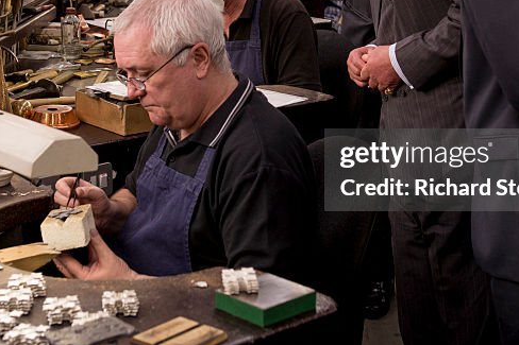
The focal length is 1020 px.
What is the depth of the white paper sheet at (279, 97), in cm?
362.7
